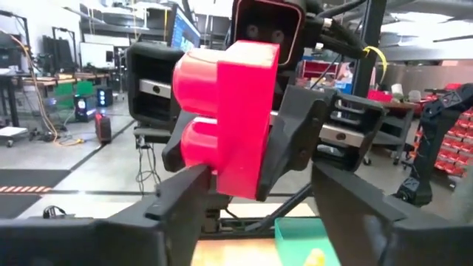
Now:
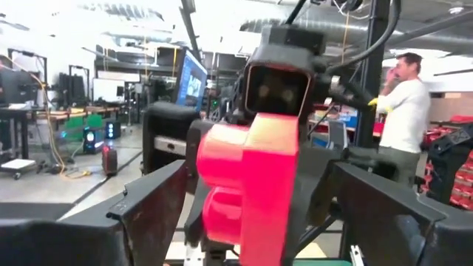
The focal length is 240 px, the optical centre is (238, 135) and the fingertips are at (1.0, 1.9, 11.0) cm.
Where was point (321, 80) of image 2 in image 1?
[312, 21]
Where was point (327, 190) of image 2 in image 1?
[311, 133]
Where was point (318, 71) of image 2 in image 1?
[311, 11]
